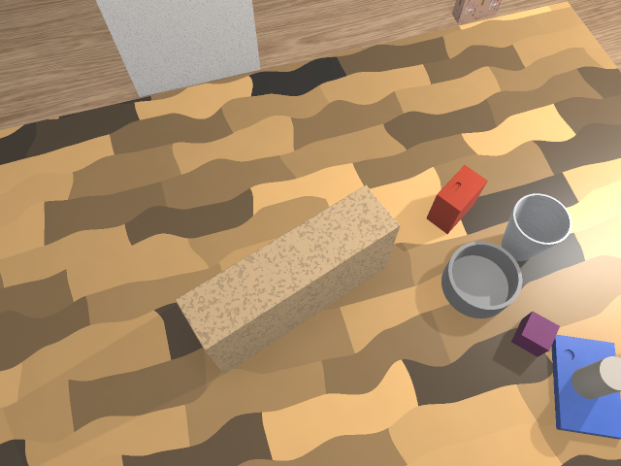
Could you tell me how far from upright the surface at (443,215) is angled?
0°
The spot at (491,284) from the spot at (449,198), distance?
13 centimetres
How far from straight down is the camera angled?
26°
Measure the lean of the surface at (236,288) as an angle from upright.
90°
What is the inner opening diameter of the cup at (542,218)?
7 centimetres
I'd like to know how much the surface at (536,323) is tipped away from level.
0°
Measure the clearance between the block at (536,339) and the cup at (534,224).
8 centimetres
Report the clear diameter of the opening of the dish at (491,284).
8 centimetres
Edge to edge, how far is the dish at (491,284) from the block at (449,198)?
4 centimetres
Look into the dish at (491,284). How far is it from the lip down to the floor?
4 centimetres
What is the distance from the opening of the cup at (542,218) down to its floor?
8 centimetres
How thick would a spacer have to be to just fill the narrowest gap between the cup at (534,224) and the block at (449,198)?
5 centimetres
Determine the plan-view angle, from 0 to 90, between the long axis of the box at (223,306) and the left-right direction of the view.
34°
